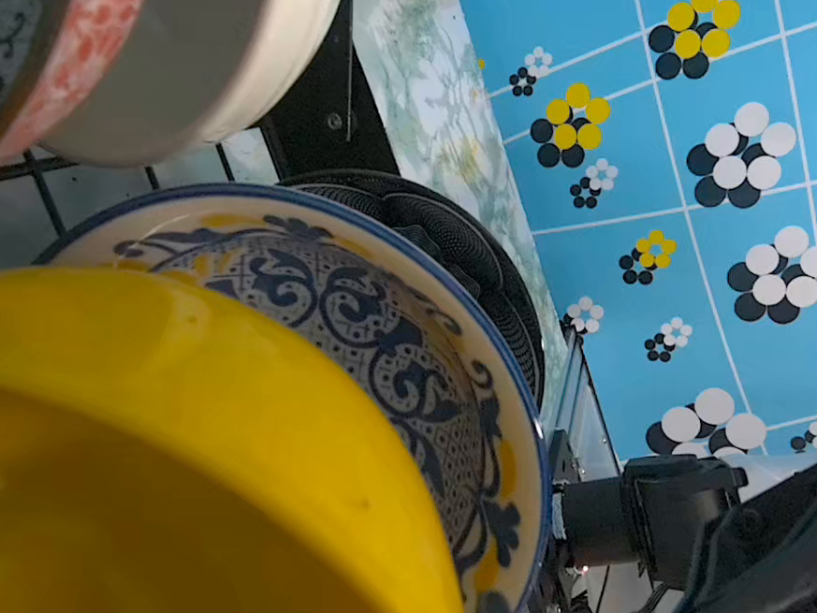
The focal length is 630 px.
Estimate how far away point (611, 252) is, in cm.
76.9
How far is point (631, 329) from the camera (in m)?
0.787
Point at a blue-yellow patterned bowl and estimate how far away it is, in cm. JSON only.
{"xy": [296, 240], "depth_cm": 13.8}
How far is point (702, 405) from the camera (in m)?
0.783
